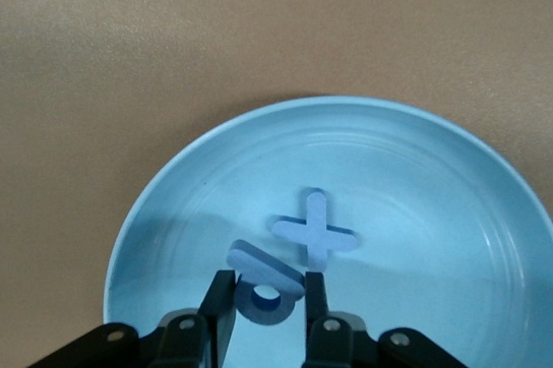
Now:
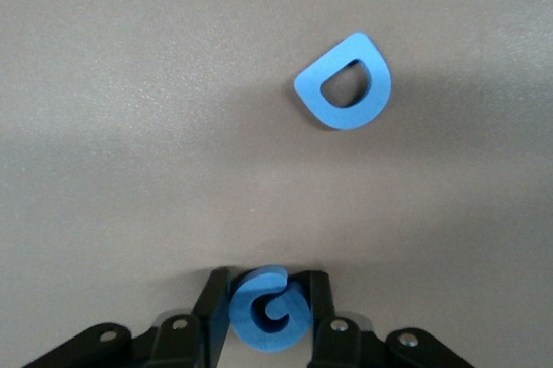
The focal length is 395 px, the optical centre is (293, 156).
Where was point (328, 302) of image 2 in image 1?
on the gripper
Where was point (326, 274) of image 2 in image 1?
on the gripper
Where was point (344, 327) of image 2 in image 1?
on the gripper
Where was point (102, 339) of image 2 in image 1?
on the gripper
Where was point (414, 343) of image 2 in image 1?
on the gripper
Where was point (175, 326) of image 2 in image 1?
on the gripper
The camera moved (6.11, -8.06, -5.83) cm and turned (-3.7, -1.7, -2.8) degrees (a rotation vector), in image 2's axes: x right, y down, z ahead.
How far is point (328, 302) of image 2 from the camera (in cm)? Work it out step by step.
Match in image 1: it moves with the camera, so can't triangulate
Estimated depth ≈ 13.4 cm
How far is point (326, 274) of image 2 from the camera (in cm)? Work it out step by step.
Match in image 1: it moves with the camera, so can't triangulate
Estimated depth ≈ 15.3 cm
